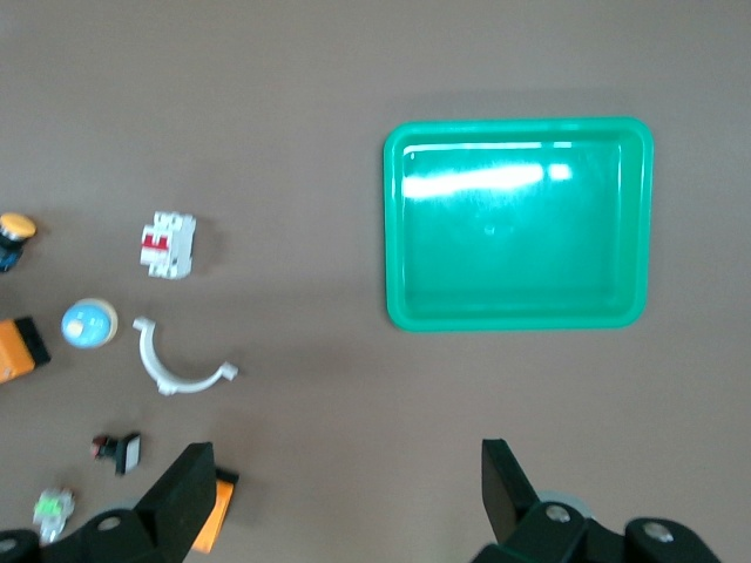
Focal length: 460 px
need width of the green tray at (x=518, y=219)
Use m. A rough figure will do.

Roughly 0.33 m

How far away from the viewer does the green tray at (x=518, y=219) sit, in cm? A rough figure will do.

Roughly 59 cm

